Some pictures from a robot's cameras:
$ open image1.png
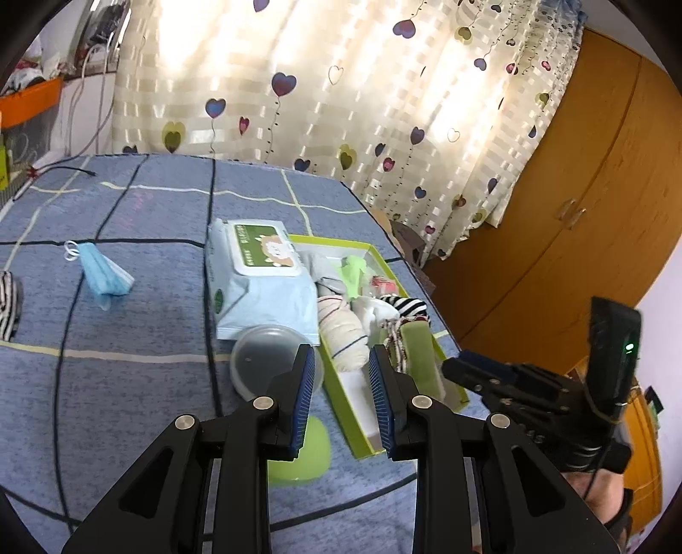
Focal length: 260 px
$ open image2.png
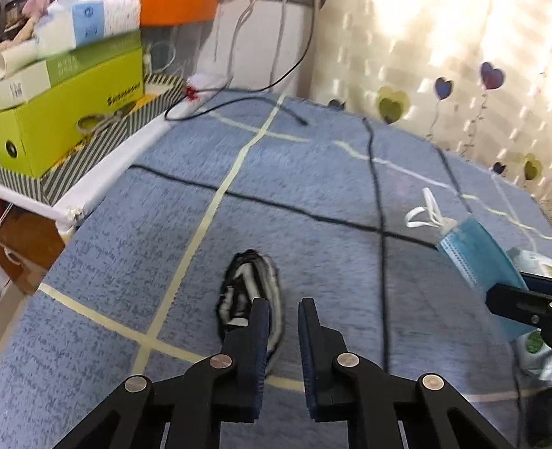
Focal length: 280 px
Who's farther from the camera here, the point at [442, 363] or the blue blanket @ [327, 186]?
blue blanket @ [327, 186]
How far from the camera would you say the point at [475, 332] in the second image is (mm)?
196
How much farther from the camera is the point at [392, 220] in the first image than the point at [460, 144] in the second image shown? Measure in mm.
444
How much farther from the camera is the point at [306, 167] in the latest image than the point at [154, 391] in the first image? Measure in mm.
155
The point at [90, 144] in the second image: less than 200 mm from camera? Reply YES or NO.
NO
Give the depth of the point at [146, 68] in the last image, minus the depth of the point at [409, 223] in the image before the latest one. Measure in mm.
-597
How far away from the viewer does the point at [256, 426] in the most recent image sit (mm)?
132
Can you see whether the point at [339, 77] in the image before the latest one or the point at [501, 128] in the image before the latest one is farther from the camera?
point at [501, 128] in the image before the latest one
